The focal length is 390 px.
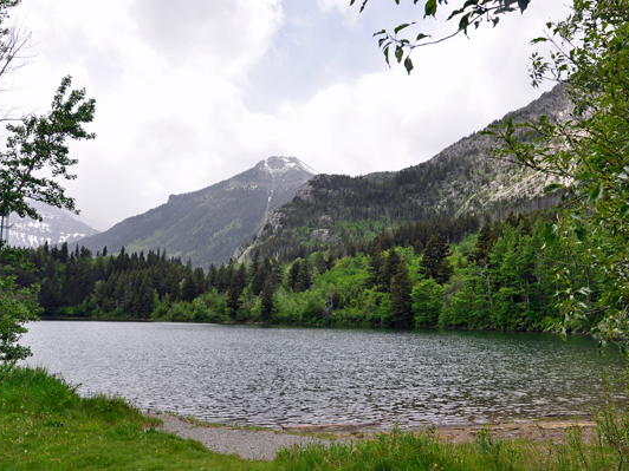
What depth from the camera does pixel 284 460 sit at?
9.39 meters

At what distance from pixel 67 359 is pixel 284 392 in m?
30.0

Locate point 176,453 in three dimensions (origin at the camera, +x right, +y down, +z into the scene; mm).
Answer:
(-4301, 6842, 12395)

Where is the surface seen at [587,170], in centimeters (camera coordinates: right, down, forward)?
(253, -60, 363)

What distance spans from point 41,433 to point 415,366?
109ft

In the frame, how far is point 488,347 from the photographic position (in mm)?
52888

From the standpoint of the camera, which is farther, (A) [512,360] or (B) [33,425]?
(A) [512,360]

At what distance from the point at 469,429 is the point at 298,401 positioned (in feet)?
37.2

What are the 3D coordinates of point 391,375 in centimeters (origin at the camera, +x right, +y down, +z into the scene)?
(677, 1229, 3430)

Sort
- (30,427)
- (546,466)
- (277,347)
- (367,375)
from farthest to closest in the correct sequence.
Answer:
(277,347), (367,375), (30,427), (546,466)

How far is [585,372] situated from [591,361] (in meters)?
6.25

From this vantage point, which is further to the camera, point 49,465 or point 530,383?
point 530,383

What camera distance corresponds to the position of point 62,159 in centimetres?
2183

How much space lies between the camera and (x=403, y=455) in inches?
293

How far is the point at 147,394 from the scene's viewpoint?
27902 mm

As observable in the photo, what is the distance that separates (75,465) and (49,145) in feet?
57.7

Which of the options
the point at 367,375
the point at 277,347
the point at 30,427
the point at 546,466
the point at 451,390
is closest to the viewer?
the point at 546,466

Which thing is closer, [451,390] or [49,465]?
[49,465]

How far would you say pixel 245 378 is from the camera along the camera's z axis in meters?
34.3

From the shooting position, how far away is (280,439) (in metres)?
16.7

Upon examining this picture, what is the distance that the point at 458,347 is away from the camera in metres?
54.3

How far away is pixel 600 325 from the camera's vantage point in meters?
6.49

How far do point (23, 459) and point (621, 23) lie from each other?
15.3 m
